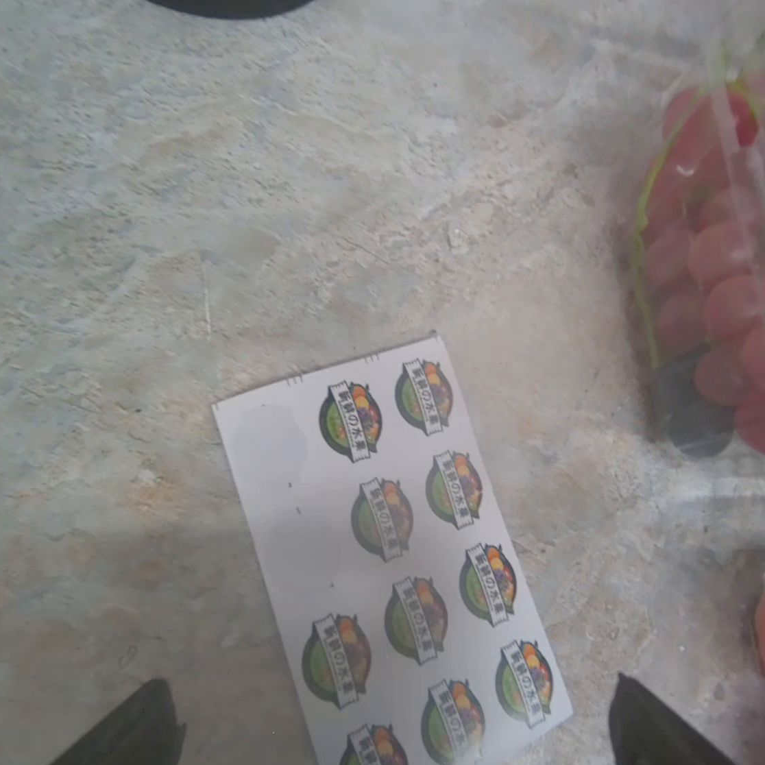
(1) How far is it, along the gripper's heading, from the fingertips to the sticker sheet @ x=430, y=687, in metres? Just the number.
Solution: 0.02
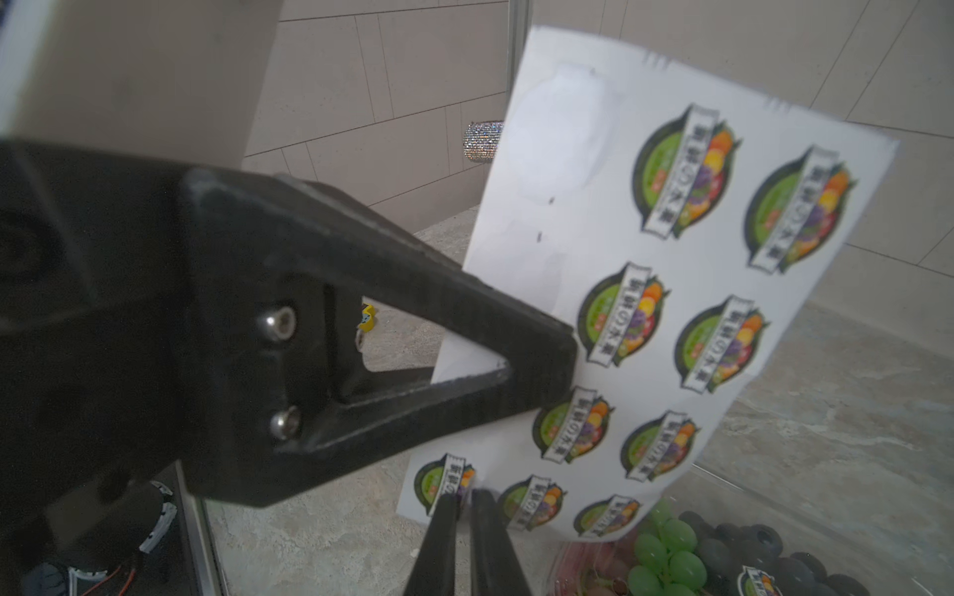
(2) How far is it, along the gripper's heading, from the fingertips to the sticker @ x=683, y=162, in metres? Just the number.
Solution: 0.01
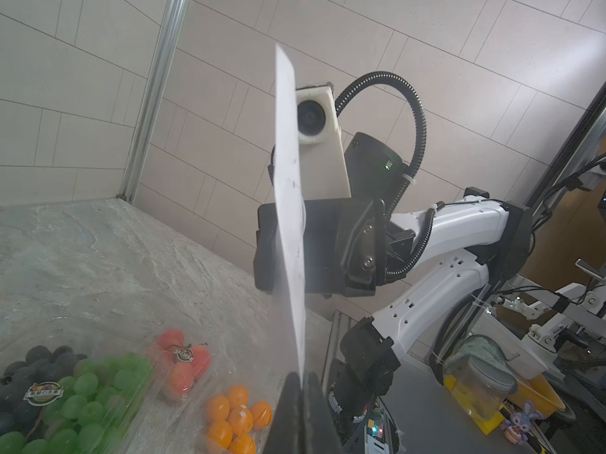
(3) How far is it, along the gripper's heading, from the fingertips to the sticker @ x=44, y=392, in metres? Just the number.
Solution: 0.08
